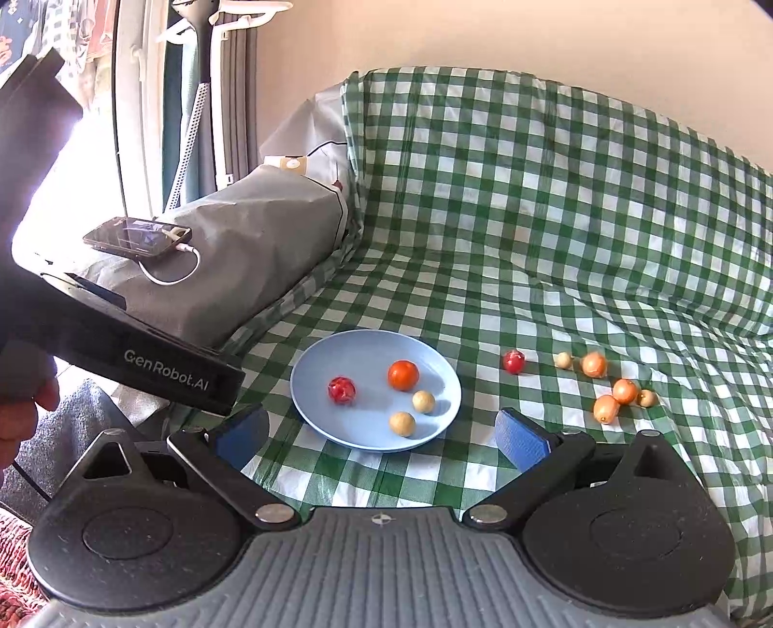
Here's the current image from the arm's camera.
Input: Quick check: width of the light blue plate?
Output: 19.6 centimetres
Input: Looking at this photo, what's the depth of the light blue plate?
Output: 47.1 centimetres
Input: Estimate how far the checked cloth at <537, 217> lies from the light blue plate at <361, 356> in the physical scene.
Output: 48.1 centimetres
